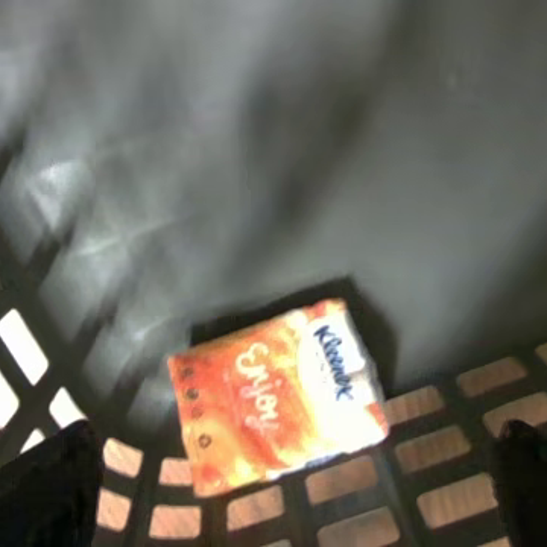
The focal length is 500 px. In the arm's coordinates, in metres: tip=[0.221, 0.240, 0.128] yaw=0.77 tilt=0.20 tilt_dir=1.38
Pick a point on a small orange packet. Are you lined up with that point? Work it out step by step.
Small orange packet: at (278, 389)
Going straight down, the gripper lands at: (247, 268)
Error right in the picture ≈ 0.009 m
Error up in the picture ≈ -0.038 m
Picture right, in the arm's axes = (cos(yaw), sin(yaw)) = (cos(0.77), sin(0.77)) = (0.718, 0.696)
Picture up, in the arm's axes = (-sin(yaw), cos(yaw)) = (-0.696, 0.718)
Move = error right × picture right + error up × picture up = 0.009 × (0.718, 0.696) + (-0.038) × (-0.696, 0.718) = (0.033, -0.021) m
Goal = tip + move = (0.221, 0.240) + (0.033, -0.021) = (0.254, 0.219) m
Length of the move = √(0.033² + (-0.021)²) = 0.039 m
Lined up (within 0.02 m)? 0.039 ≥ 0.02, so no
